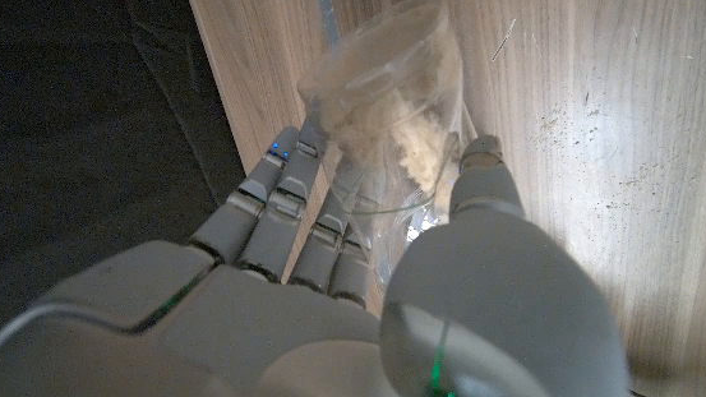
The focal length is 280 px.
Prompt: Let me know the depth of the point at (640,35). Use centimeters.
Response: 26.7 cm.

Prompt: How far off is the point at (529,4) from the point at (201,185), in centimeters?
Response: 50.5 cm.

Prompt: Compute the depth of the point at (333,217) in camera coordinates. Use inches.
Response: 5.1 in.

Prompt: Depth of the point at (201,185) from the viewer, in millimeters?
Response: 493 mm.

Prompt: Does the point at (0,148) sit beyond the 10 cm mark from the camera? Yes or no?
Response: Yes.

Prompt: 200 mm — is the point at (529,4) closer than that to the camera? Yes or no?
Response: No.

